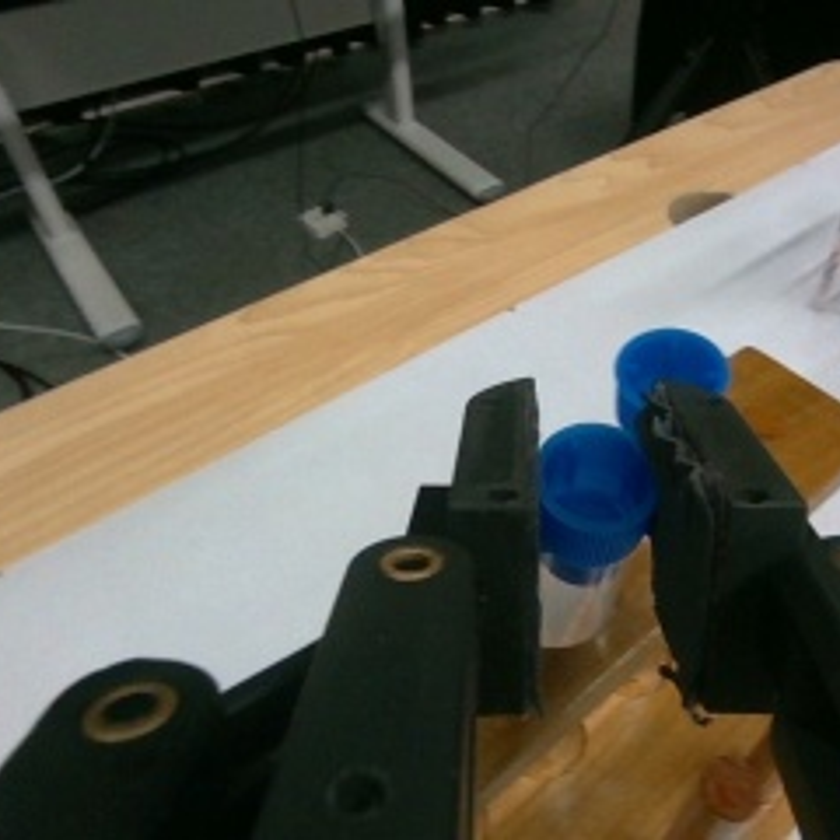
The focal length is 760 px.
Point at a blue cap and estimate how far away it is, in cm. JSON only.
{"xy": [596, 470], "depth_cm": 9.0}
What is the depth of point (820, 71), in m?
0.542
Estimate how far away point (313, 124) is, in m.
1.775
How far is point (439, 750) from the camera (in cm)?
5.0
